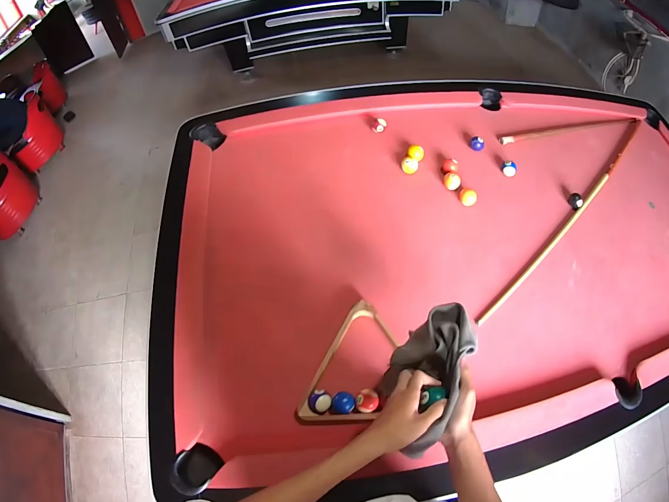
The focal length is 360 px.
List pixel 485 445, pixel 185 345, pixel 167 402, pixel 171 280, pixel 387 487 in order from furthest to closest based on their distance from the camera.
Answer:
1. pixel 171 280
2. pixel 185 345
3. pixel 167 402
4. pixel 485 445
5. pixel 387 487

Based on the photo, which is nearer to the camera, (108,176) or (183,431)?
(183,431)

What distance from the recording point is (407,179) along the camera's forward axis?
3.128ft

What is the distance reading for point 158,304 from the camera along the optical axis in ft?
2.535

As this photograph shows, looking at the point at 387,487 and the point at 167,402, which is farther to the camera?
the point at 167,402

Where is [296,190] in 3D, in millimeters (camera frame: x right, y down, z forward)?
(-100, -162, 945)

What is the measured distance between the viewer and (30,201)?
207.5 centimetres

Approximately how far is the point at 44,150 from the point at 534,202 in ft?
11.238

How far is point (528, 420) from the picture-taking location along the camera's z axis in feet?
1.930

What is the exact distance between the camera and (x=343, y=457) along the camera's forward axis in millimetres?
405

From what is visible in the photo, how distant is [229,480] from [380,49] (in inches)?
109.18

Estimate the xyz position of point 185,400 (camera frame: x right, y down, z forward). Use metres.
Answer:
(-0.315, 0.314, 0.667)

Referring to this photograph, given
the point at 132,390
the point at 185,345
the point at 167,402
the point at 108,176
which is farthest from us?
the point at 108,176

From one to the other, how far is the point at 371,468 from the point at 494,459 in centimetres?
24.6

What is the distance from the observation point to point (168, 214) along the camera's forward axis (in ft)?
3.000

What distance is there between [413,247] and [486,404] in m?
0.402

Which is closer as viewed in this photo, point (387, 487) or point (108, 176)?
point (387, 487)

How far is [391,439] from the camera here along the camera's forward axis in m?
0.414

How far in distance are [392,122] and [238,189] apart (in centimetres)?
51.1

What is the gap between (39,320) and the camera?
157.9 centimetres

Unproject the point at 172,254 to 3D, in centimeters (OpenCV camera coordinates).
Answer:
(-40.6, 0.4, 84.0)

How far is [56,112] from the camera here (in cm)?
248.1

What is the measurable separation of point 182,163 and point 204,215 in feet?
0.783
